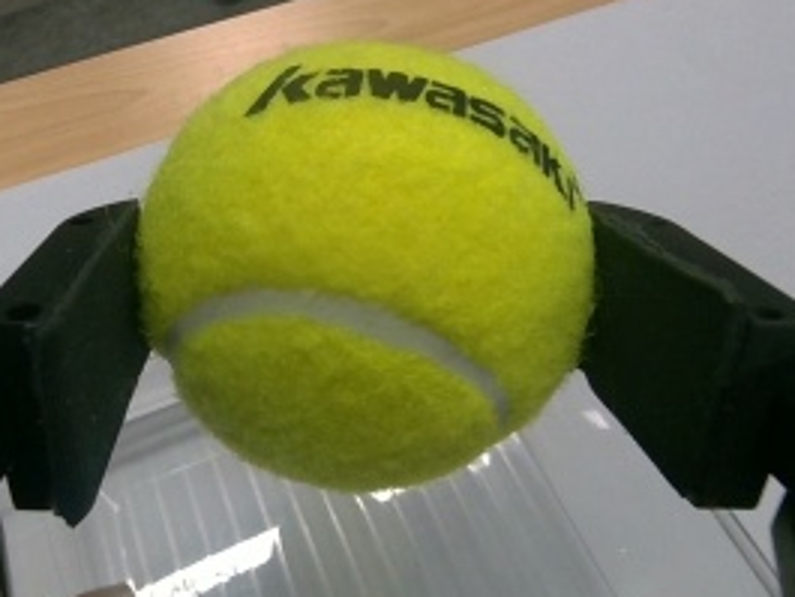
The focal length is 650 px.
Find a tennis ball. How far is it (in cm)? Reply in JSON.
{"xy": [364, 238], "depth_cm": 8.2}
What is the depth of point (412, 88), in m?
0.089
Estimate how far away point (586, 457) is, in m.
0.220
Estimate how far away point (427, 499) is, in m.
0.215
